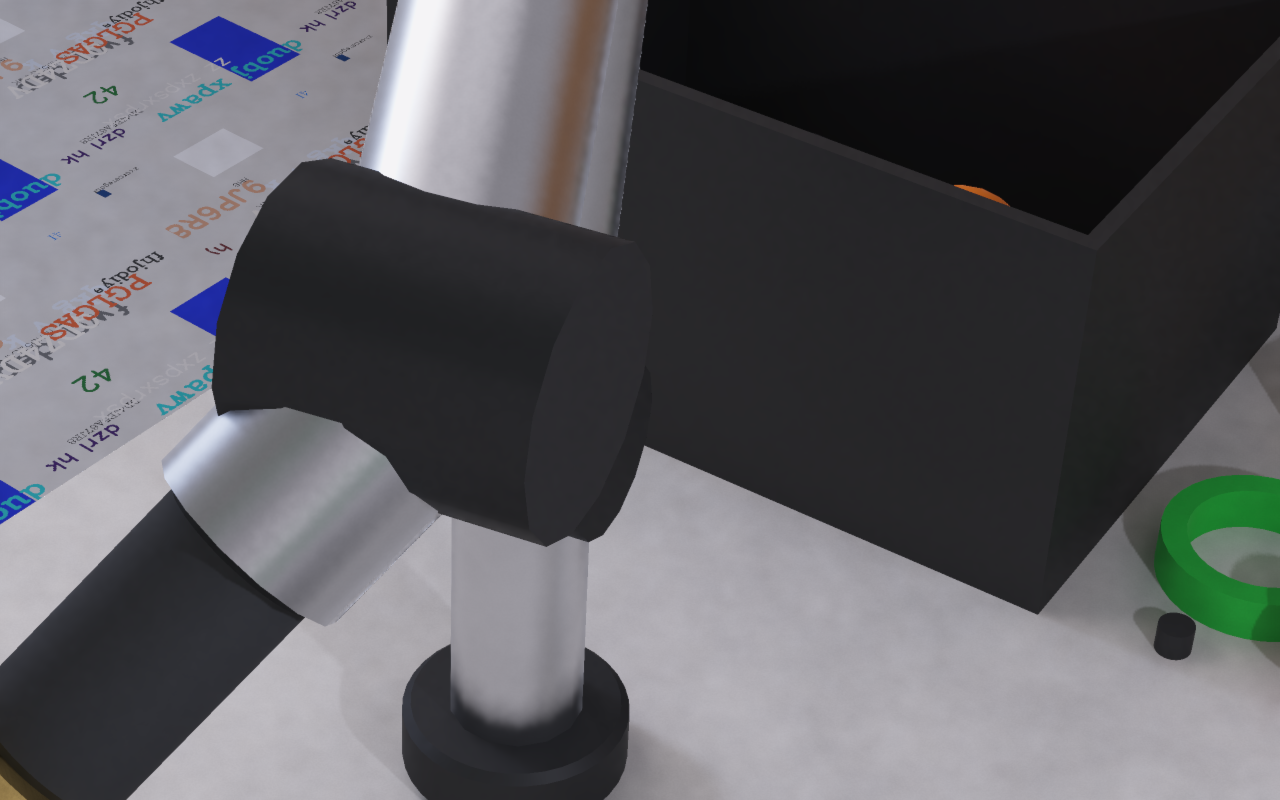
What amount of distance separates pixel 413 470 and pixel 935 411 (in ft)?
2.470

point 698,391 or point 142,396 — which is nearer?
point 698,391

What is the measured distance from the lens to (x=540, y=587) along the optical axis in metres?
1.309

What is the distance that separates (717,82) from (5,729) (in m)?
1.123

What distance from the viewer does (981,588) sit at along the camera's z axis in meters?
1.516

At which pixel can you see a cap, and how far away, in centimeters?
(1174, 636), 147.3 centimeters

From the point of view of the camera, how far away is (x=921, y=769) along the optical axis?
1.413 metres

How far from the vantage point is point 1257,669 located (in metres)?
1.479

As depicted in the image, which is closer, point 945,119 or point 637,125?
point 637,125

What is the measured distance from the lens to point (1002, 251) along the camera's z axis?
1.401m

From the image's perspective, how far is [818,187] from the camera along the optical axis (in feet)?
4.735

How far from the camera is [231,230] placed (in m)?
3.116

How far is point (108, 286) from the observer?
9.934 ft

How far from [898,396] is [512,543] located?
27.0 cm

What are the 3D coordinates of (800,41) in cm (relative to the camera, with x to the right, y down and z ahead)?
(9.5, -21.2, 178.3)

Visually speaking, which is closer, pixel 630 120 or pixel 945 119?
pixel 630 120

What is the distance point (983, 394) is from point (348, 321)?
2.458 feet

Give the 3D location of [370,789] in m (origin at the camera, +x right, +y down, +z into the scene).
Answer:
(-0.124, 0.179, 1.387)
